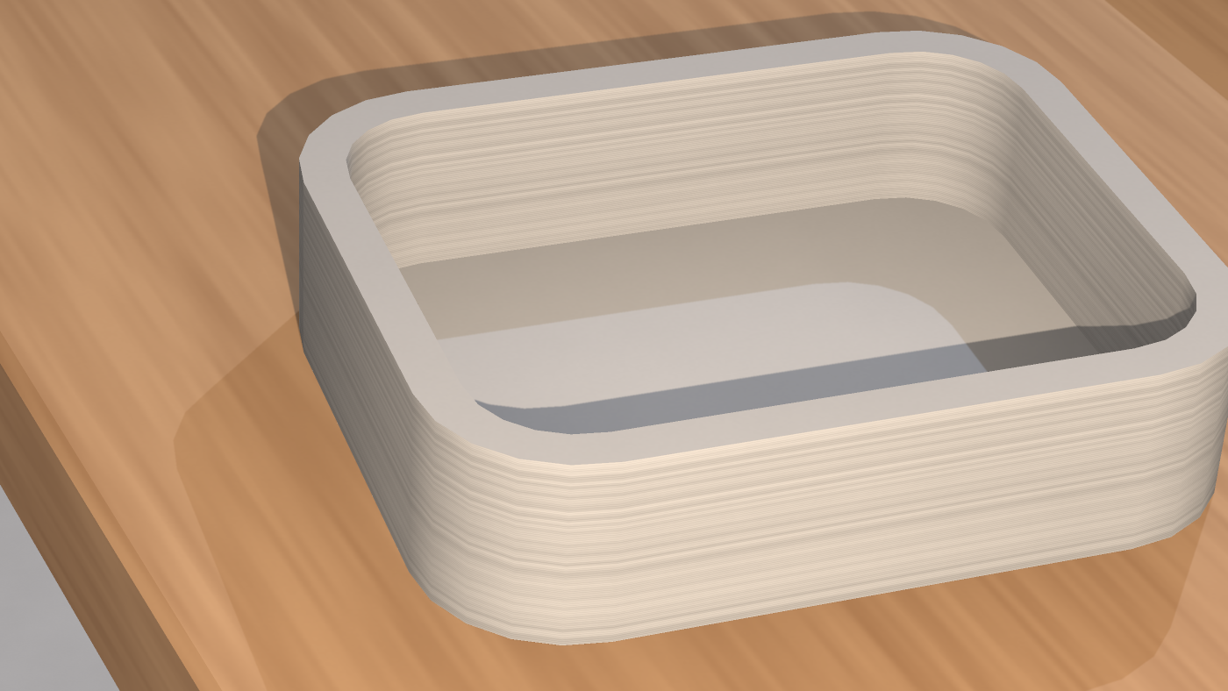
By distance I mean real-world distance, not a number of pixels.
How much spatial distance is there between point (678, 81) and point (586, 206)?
0.03 metres

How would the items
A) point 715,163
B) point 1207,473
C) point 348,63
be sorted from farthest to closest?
point 348,63 > point 715,163 > point 1207,473

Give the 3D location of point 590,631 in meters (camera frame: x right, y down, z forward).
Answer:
(-0.003, 0.040, 0.482)

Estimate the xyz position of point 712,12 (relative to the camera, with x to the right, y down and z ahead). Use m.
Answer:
(0.018, -0.062, 0.640)

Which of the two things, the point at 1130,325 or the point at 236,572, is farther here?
the point at 1130,325

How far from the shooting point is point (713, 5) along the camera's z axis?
0.64 m

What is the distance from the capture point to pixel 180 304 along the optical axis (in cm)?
54.9

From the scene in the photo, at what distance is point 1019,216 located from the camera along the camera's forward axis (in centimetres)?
56.6

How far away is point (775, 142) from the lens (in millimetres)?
568

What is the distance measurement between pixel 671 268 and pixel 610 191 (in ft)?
0.05

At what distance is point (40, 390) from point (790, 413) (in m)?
0.12

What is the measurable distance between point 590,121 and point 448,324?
4.1cm

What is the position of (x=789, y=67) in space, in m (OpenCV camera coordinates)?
(0.029, -0.045, 0.560)

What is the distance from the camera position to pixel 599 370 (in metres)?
0.53

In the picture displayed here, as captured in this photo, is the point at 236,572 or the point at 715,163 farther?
the point at 715,163

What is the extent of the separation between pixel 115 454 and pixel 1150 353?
15.3cm

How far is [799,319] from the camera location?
549 mm

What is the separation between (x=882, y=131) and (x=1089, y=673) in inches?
4.88

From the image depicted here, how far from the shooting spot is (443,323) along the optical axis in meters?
0.54

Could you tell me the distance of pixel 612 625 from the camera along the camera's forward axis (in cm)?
48.2

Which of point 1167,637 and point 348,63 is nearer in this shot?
point 1167,637

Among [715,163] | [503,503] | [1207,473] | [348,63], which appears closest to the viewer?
[503,503]

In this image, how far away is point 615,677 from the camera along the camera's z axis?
0.48 meters
